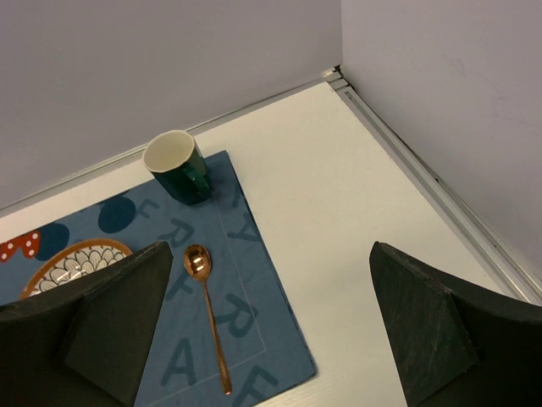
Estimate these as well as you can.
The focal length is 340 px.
> If a pan meant to centre the mug went the right way but far too far, which edge of the view would the mug drift toward, left or right?
right
> Is it true that the mug is anywhere but the right half of the image?
yes
